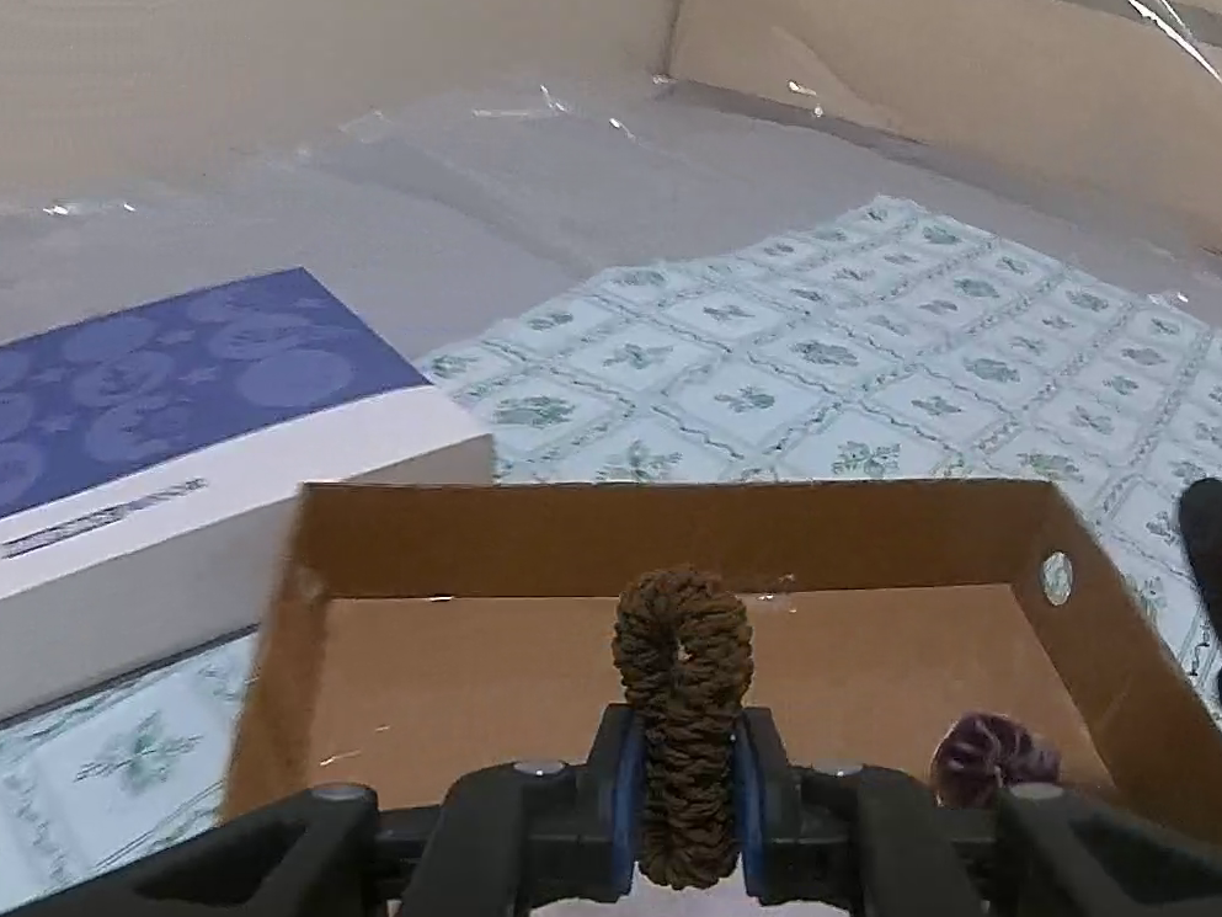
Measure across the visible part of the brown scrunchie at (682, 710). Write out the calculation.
True size ≈ 4.8 cm
Edge pixels: (677, 570), (698, 888)
Apparent size = √((698 - 677)² + (888 - 570)²) = 319 px
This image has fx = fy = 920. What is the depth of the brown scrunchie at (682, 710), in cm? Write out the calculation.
Depth = focal length · true size / apparent size = 920 · 4.8 / 319 = 13.8 cm
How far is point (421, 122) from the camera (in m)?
1.066
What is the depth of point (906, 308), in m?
0.744
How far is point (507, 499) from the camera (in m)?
0.362
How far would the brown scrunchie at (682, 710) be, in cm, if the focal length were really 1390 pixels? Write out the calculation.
Depth = focal length · true size / apparent size = 1390 · 4.8 / 319 = 20.9 cm
